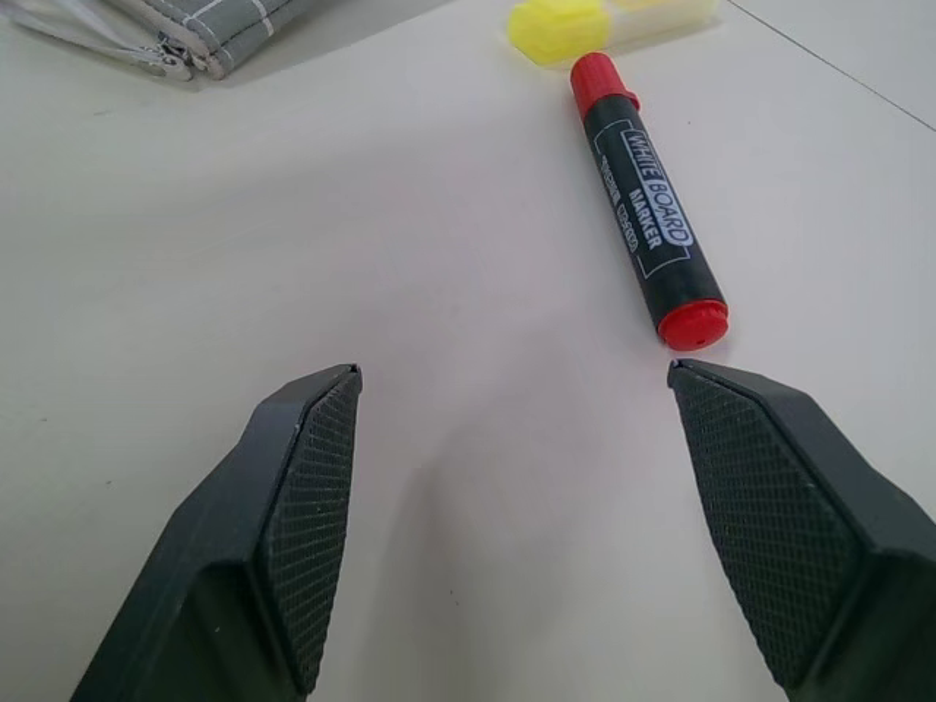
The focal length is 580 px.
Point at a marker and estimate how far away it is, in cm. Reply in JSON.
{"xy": [683, 299], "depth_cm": 14.5}
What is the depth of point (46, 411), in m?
0.120
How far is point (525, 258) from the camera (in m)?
0.163
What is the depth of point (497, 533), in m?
0.116
